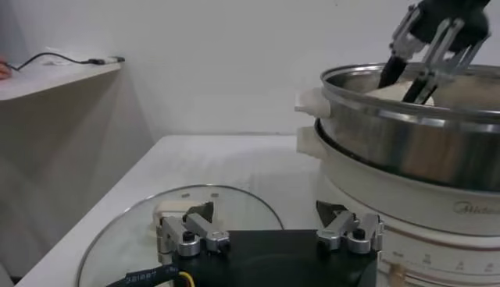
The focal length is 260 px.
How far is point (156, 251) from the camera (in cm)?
36.6
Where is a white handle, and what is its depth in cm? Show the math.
Location: (311, 101)
Edge pixels: (295, 100), (328, 103)
Size in the image = sqrt((328 - 295)**2 + (103 - 100)**2) = 33 px
Physical size ~ 4.5 cm
Distance from the camera = focal length * physical size / size in the image = 260 * 4.5 / 33 = 35.5 cm
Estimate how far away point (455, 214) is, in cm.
24.4
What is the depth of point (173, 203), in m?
0.363
